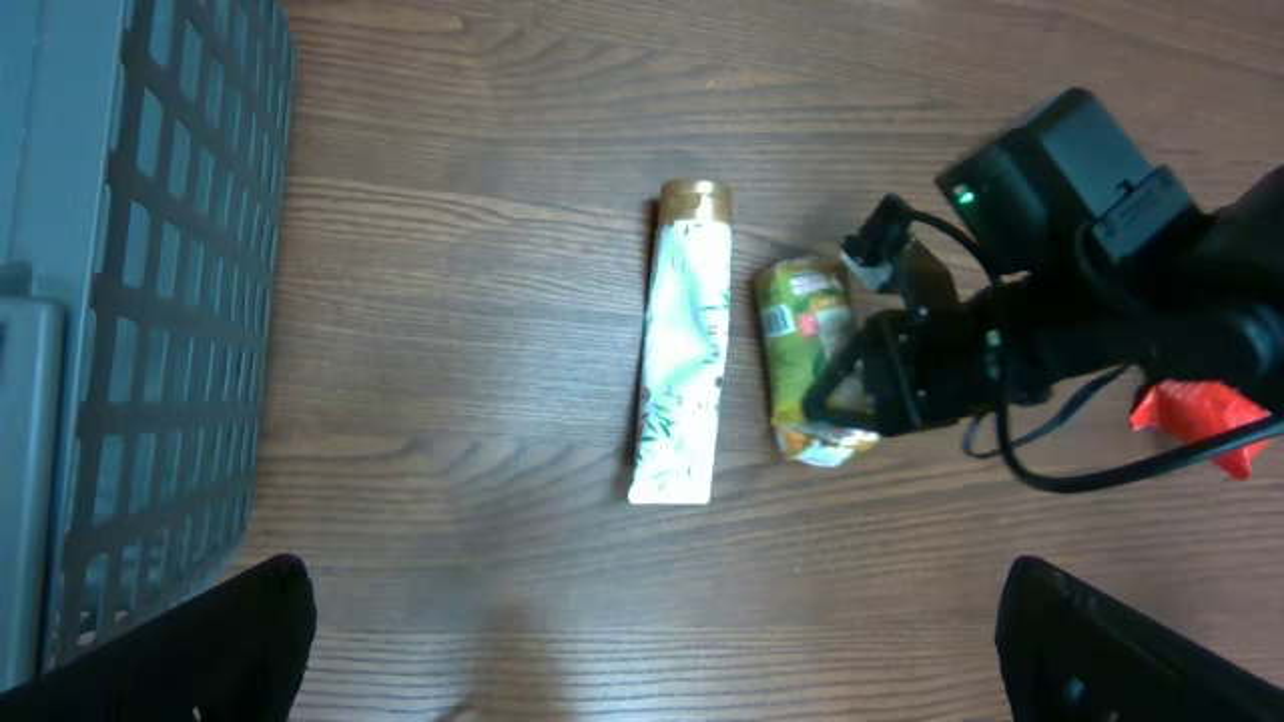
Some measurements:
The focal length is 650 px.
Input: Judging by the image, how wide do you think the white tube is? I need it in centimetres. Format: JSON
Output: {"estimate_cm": 5.8}
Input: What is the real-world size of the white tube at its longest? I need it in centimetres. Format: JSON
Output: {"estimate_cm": 20.8}
